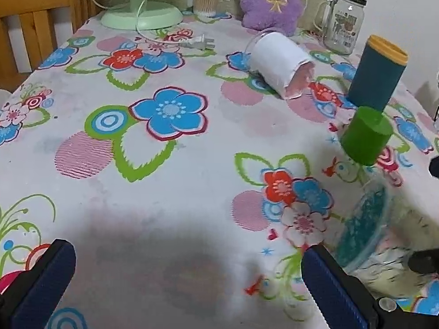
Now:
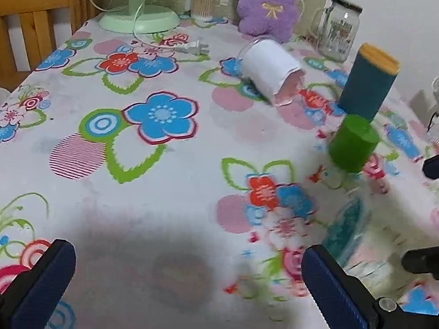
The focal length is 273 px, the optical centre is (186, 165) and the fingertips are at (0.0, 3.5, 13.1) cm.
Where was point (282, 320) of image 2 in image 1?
[303, 320]
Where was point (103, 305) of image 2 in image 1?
[115, 311]
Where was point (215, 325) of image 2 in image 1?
[231, 327]
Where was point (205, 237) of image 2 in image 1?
[219, 235]
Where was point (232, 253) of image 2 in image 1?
[250, 251]
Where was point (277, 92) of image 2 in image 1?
[288, 85]
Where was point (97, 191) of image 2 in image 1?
[105, 190]
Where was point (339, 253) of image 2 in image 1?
[361, 247]
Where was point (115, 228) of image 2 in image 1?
[124, 227]
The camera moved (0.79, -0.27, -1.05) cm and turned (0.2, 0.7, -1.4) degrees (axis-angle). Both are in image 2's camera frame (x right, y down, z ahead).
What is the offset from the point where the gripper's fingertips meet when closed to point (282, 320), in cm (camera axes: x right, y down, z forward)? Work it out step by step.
In image 1: (303, 320)
Lens distortion: too large to triangulate
Estimated depth ~ 16.0 cm
Right of the camera ~ 6.7 cm
Down from the camera ~ 10.9 cm
From the fingertips = (right, down, depth) - fingertips = (6.7, 10.9, 16.0) - (0.0, 3.5, 13.1) = (6.7, 7.4, 2.9) cm
If I closed now, would that point be between the fingertips? no
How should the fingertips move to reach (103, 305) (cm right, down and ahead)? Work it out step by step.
In image 1: (115, 311)
Lens distortion: too large to triangulate
Estimated depth ~ 15.8 cm
Right of the camera ~ -5.6 cm
Down from the camera ~ 9.4 cm
From the fingertips = (right, down, depth) - fingertips = (-5.6, 9.4, 15.8) - (0.0, 3.5, 13.1) = (-5.6, 5.9, 2.7) cm
If I closed now, would that point be between the fingertips? no
